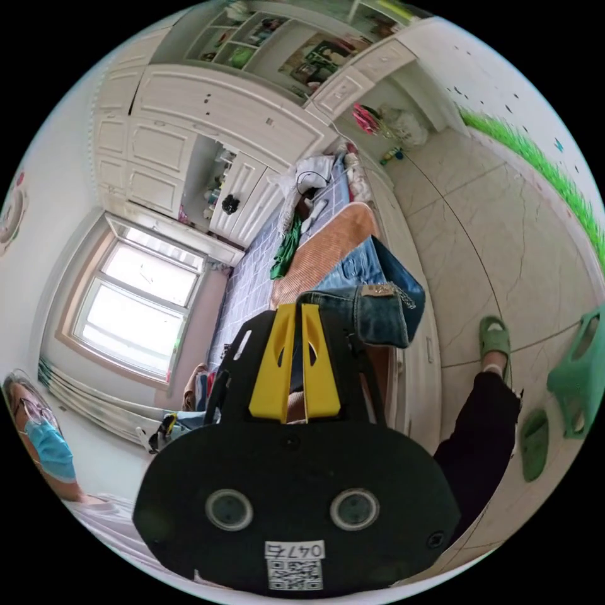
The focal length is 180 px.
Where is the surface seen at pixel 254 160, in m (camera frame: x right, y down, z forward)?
(-0.362, -1.050, 0.989)

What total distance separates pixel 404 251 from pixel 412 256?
11.7 centimetres

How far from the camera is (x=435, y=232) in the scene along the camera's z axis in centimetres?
75.5

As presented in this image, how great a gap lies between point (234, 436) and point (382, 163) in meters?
2.036

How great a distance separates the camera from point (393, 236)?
57.4 cm

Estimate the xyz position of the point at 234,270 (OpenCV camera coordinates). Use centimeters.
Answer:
(-93.9, -48.3, 222.6)

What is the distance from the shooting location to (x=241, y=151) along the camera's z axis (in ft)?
3.015

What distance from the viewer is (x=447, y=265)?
2.192 ft

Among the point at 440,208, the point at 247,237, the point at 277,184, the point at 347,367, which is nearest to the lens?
the point at 347,367

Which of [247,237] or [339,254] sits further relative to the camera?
[247,237]

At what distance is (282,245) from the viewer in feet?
3.169

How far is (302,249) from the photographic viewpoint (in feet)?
2.623

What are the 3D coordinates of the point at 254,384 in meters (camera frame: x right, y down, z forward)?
(-0.021, 0.032, 0.067)

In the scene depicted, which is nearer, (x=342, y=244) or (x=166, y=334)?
(x=342, y=244)

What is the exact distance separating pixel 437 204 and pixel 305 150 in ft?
2.971

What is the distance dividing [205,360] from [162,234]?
5.085ft

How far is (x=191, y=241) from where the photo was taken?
1.655 m

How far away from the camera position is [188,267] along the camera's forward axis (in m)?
2.053

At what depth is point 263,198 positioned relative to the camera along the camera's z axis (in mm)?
1289

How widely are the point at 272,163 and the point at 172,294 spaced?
6.522 feet

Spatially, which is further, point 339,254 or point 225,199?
point 225,199

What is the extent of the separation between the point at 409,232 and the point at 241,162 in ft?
4.095

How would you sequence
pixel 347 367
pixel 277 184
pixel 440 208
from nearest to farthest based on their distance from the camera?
1. pixel 347 367
2. pixel 440 208
3. pixel 277 184
